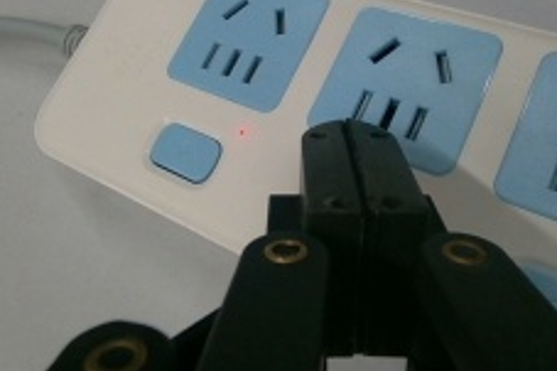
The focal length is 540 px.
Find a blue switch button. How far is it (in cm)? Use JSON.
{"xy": [190, 153], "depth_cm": 12.7}
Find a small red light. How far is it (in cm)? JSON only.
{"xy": [241, 131], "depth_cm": 12.5}
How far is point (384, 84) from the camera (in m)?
0.118
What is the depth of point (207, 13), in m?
0.141
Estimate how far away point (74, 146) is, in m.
0.139
